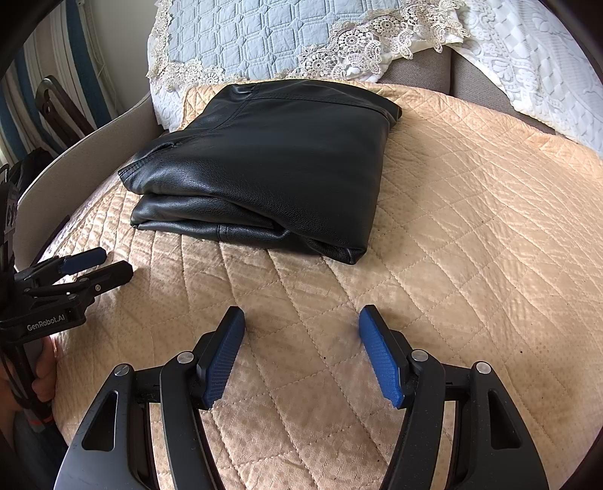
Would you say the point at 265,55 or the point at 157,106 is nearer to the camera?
the point at 265,55

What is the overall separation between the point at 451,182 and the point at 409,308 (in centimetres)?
14.7

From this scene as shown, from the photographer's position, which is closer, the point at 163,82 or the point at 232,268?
the point at 232,268

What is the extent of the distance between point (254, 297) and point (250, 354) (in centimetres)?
3.3

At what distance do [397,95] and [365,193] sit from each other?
0.283 m

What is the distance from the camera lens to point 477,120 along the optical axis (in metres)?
0.239

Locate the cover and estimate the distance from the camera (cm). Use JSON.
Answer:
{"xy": [470, 245], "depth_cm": 13.8}

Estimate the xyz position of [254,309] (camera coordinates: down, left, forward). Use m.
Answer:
(0.031, 0.025, 0.124)

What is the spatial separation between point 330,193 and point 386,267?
0.055 m

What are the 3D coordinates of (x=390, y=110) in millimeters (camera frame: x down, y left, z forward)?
(-175, -111, 230)

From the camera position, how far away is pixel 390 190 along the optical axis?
0.177m

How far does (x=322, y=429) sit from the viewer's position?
0.080 m

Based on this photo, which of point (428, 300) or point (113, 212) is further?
point (113, 212)

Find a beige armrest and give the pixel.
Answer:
(75,158)

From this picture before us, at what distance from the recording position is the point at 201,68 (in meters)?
0.355

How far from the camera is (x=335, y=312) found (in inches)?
4.68

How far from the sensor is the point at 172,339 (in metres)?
0.113

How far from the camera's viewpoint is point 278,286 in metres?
0.132

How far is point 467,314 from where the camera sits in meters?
0.107
